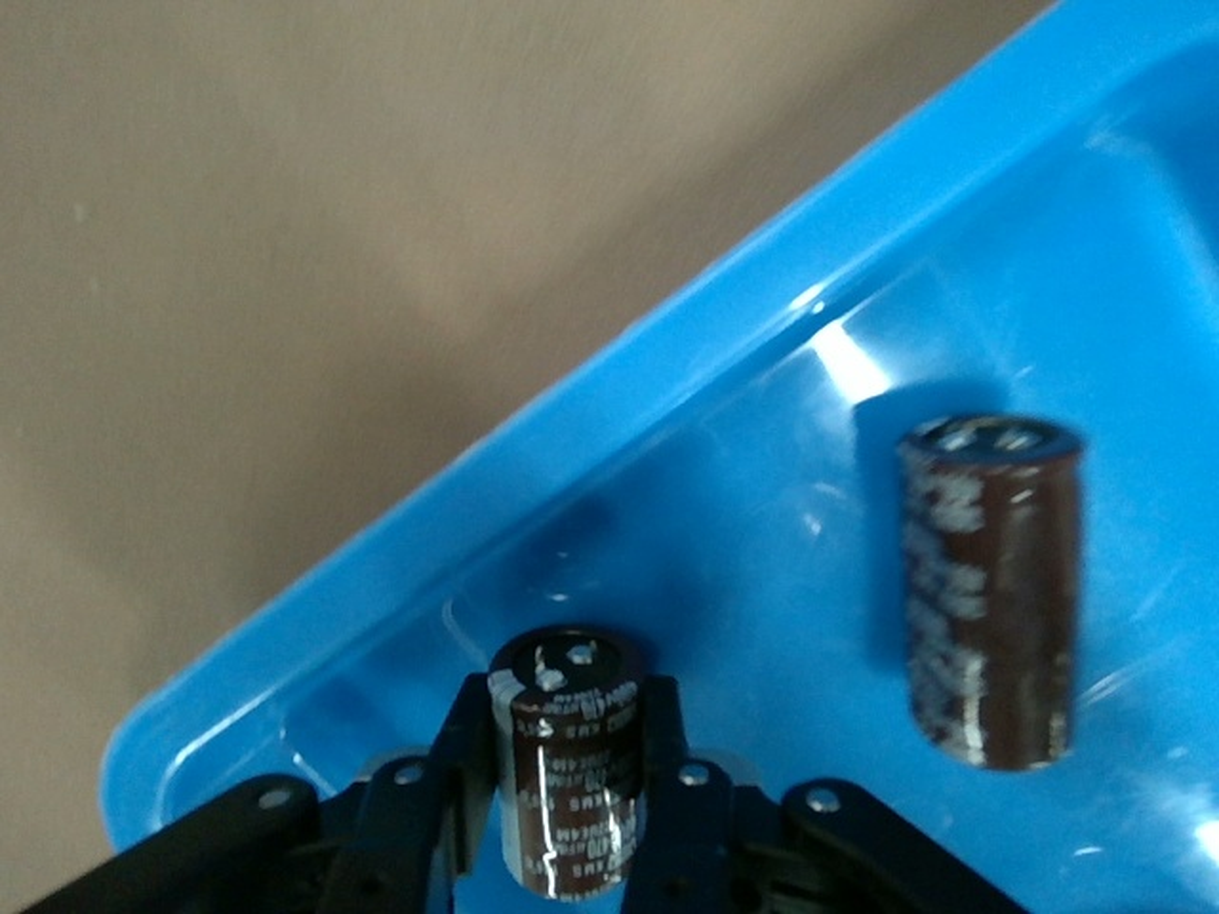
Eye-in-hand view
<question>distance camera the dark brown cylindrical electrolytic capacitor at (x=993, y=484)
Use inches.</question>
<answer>4.7</answer>
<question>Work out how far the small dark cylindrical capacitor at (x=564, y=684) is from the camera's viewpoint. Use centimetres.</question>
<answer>14.0</answer>
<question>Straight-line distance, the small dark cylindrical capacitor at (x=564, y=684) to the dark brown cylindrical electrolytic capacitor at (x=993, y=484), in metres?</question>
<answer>0.083</answer>
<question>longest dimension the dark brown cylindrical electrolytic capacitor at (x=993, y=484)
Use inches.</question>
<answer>2.6</answer>
